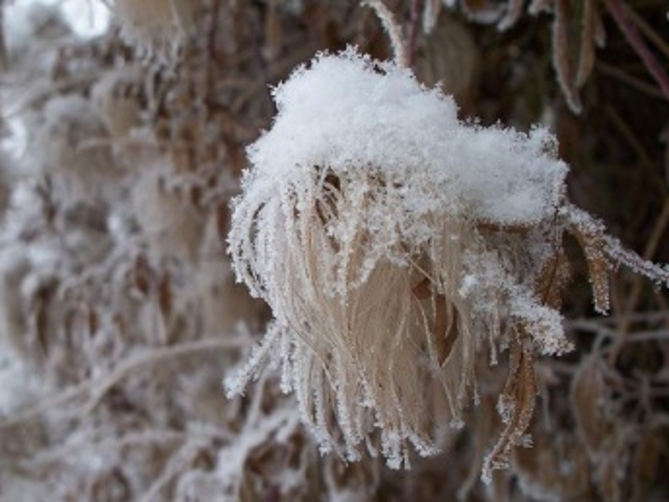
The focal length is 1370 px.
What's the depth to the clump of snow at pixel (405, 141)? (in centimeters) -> 20.0 centimeters
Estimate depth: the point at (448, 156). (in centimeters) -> 20.1 centimeters
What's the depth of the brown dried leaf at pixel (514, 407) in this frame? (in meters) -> 0.213 meters
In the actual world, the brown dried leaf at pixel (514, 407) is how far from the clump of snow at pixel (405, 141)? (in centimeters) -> 4.6 centimeters
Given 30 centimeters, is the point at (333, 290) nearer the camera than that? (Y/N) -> Y
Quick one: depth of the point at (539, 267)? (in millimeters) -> 210 millimeters
